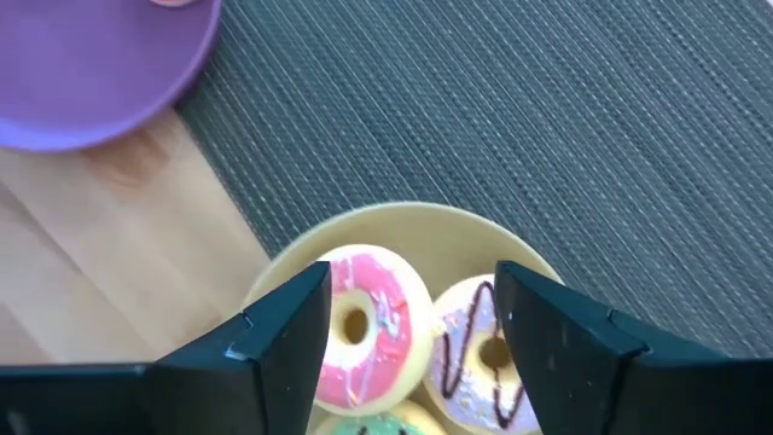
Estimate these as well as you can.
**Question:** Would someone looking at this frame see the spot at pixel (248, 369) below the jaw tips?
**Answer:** yes

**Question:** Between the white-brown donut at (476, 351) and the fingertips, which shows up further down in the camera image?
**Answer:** the white-brown donut at (476, 351)

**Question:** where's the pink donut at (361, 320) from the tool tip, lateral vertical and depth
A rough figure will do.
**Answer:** 1 inch left, 2 inches down, 3 inches forward

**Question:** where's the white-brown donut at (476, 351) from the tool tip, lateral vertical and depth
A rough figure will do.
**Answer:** 1 inch right, 3 inches down, 3 inches forward

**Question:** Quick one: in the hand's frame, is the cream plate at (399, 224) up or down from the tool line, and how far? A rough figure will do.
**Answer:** 1 inch down

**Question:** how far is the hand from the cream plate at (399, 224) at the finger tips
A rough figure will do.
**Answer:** ~4 inches

